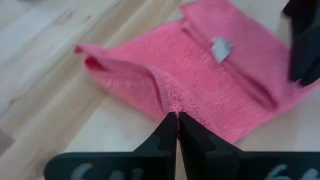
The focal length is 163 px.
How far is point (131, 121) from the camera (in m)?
0.152
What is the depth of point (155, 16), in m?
0.220
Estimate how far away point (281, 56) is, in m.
0.180
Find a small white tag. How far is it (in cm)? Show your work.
Pixel: (220, 48)
Opposite edges: (212, 41), (227, 56)
Size in the image = sqrt((227 - 212)**2 + (56 - 41)**2) = 21 px
Real size ~ 2.4 cm
Depth = focal length * real size / size in the image = 163 * 2.4 / 21 = 18.6 cm
